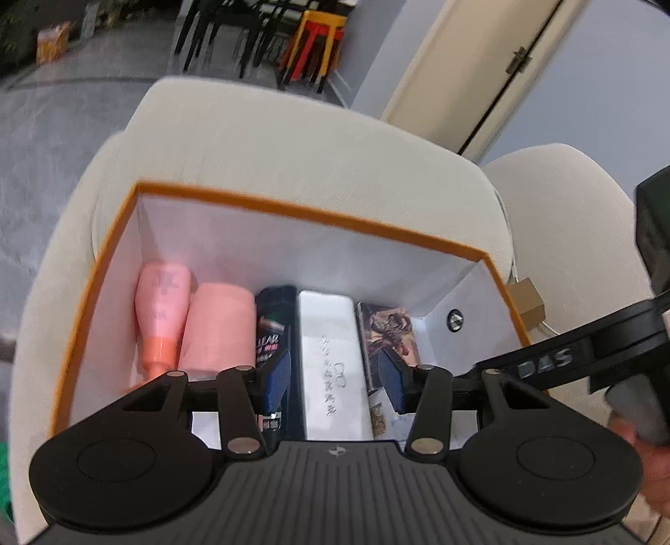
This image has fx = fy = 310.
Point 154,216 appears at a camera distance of 7.1 in.
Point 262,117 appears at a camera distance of 13.0 in.
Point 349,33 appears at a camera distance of 65.3 in.
